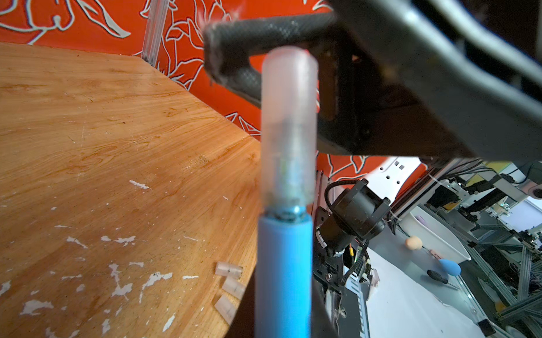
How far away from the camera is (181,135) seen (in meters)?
0.458

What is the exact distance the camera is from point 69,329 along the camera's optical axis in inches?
7.09

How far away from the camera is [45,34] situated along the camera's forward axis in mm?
464

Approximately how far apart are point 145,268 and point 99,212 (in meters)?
0.093

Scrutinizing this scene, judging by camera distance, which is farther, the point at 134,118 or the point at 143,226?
the point at 134,118

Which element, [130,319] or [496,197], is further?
[496,197]

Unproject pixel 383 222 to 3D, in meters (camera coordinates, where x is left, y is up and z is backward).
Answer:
(-0.196, -0.088, -0.339)

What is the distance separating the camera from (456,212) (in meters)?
1.019

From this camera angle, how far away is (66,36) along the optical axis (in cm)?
49.6

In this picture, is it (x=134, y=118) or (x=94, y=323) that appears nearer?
(x=94, y=323)

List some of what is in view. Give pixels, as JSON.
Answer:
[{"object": "blue pen", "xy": [283, 280]}, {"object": "translucent cap", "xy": [289, 129]}]

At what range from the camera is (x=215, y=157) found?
0.459 m

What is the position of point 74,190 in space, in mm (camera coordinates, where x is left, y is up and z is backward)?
(252, -26, -260)

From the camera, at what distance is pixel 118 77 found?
0.504m

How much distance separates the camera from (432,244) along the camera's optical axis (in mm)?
658

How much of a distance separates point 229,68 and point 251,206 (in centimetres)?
35.1

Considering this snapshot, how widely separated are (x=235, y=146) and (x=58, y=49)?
45.5 centimetres

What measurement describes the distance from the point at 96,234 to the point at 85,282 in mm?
51
